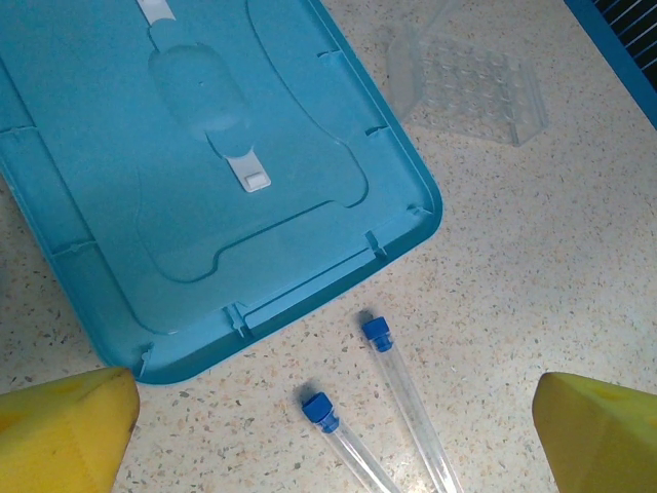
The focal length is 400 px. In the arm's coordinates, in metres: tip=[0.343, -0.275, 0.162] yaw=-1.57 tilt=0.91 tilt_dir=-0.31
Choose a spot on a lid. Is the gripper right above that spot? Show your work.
Lid: at (213, 172)
Going straight down, the gripper lands at: (236, 399)
Offset right in the image: about -0.029 m
Offset up in the image: about 0.134 m
Image right, in the arm's axes = (cos(yaw), sin(yaw)) = (cos(-1.57), sin(-1.57)) = (0.001, -1.000)
Image up, in the arm's axes = (-sin(yaw), cos(yaw)) = (1.000, 0.001)
Move = offset right * image right + offset up * image up = -0.029 * (0.001, -1.000) + 0.134 * (1.000, 0.001) = (0.134, 0.029) m
Target = tip + move = (0.343, -0.275) + (0.134, 0.029) = (0.477, -0.246) m
Length of the move = sqrt(0.134^2 + 0.029^2) = 0.137 m
Lined up (within 0.02 m)? 0.137 >= 0.02, so no
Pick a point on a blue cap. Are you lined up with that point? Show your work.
Blue cap: at (377, 331)
Going straight down, the gripper lands at: (236, 399)
Offset right in the image: about 0.082 m
Offset up in the image: about 0.042 m
Image right, in the arm's axes = (cos(yaw), sin(yaw)) = (cos(-1.57), sin(-1.57)) = (0.001, -1.000)
Image up, in the arm's axes = (-sin(yaw), cos(yaw)) = (1.000, 0.001)
Move = offset right * image right + offset up * image up = 0.082 * (0.001, -1.000) + 0.042 * (1.000, 0.001) = (0.042, -0.082) m
Target = tip + move = (0.343, -0.275) + (0.042, -0.082) = (0.385, -0.357) m
Length of the move = sqrt(0.042^2 + (-0.082)^2) = 0.092 m
Lined up (within 0.02 m)? 0.092 >= 0.02, so no
